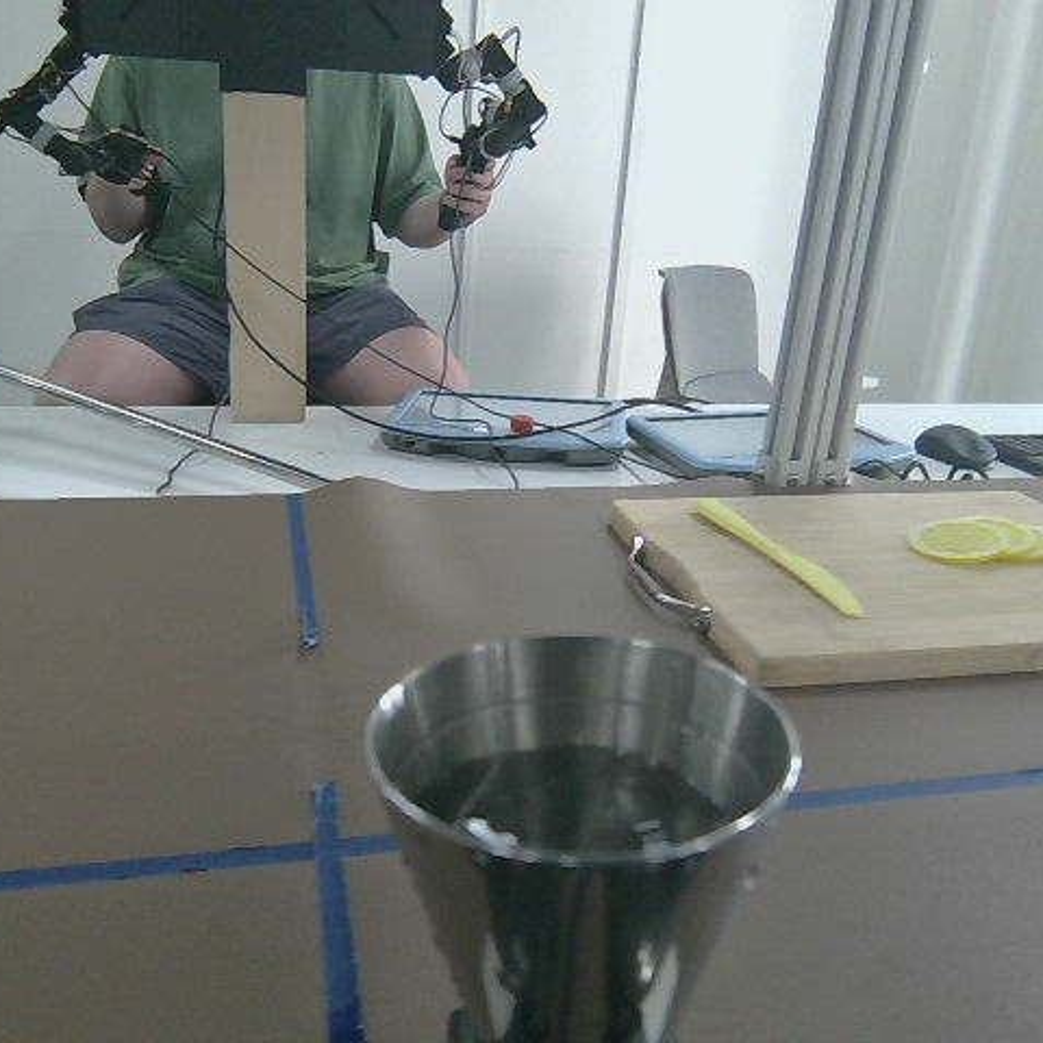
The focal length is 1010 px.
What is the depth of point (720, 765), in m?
0.190
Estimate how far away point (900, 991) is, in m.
0.314
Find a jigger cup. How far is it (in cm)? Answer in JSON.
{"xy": [592, 792], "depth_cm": 19.9}
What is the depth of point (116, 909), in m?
0.331
